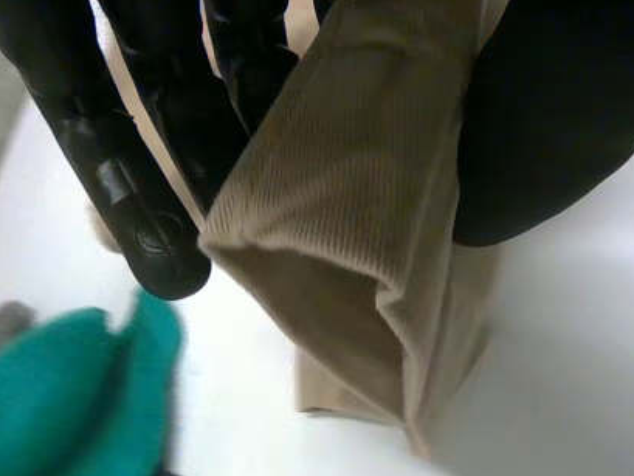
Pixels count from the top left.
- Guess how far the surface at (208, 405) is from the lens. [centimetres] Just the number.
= 33.6
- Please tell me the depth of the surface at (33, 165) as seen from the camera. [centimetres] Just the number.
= 67.5
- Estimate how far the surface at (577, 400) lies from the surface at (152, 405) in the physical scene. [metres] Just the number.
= 0.228
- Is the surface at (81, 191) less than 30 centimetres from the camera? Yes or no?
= no
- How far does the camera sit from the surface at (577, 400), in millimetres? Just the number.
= 212
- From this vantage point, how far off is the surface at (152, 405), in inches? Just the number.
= 13.3
